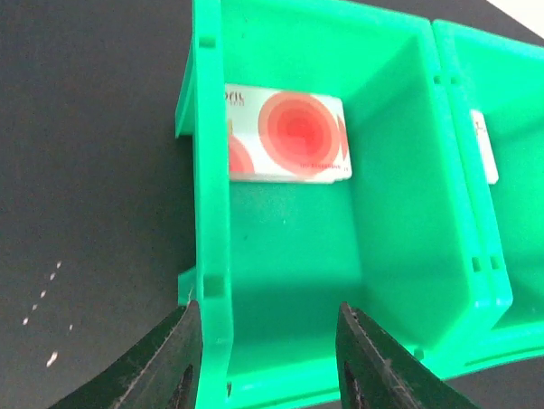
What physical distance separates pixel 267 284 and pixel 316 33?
134 millimetres

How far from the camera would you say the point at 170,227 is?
189 millimetres

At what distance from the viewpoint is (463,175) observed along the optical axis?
16.2 cm

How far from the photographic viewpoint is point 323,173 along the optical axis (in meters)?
0.217

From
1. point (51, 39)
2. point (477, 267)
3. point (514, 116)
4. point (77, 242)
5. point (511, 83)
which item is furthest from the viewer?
point (514, 116)

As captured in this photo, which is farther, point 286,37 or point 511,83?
point 511,83

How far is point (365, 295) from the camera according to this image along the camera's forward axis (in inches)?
8.42

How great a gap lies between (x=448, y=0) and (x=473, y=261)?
0.950ft

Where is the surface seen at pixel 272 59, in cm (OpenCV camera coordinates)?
(0.0, -7.9, 19.1)

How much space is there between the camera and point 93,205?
0.586 feet

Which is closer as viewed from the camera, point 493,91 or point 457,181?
point 457,181

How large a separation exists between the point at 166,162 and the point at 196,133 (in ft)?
0.252

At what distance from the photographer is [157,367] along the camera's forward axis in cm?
6.2

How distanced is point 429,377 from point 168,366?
0.047 meters

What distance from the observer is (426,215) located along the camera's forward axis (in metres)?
0.172

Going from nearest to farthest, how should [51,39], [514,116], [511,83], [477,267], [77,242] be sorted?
[477,267], [77,242], [51,39], [511,83], [514,116]

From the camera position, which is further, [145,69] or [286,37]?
[145,69]

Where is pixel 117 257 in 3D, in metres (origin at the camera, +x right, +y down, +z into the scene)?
(-0.077, 0.027, 0.177)

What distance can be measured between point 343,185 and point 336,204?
1.4 centimetres

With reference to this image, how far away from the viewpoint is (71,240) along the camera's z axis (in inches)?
6.75

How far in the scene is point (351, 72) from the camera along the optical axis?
207mm

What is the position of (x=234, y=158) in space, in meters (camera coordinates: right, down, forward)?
(-0.021, -0.025, 0.198)

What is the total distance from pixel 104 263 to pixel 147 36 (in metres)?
0.137
